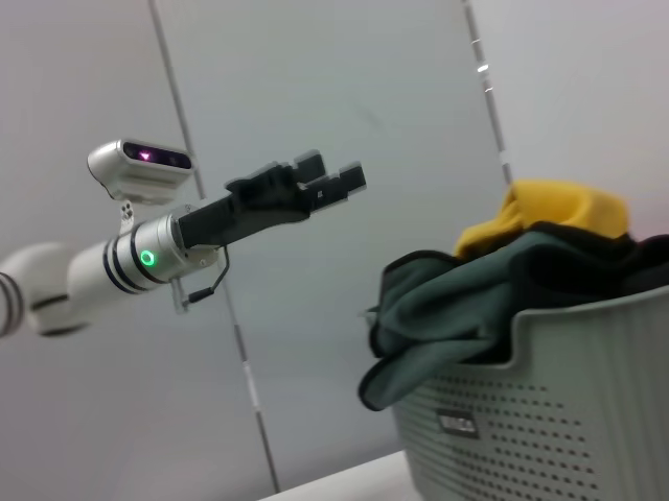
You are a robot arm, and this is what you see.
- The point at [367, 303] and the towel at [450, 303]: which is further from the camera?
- The point at [367, 303].
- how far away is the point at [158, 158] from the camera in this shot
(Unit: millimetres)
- Approx. 504 millimetres.
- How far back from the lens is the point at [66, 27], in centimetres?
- Approx. 71.9 centimetres.
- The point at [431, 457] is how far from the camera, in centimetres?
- Approx. 56.1 centimetres.
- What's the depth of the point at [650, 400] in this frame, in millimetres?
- Approx. 350 millimetres.
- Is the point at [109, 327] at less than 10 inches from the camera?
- Nope.
